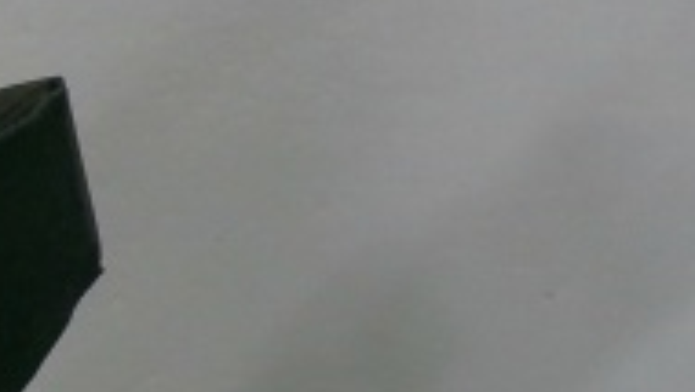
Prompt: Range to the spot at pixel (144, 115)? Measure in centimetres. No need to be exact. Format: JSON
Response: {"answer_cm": 17}

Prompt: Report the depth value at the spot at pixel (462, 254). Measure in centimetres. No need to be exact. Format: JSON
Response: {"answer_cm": 16}

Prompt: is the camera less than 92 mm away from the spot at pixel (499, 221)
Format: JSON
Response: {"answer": false}

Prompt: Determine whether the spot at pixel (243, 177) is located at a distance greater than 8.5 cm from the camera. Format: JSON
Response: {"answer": true}

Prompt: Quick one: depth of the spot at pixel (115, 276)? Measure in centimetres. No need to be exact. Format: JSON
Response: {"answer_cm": 16}

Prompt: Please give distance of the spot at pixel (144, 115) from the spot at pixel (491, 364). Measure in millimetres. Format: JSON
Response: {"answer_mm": 90}

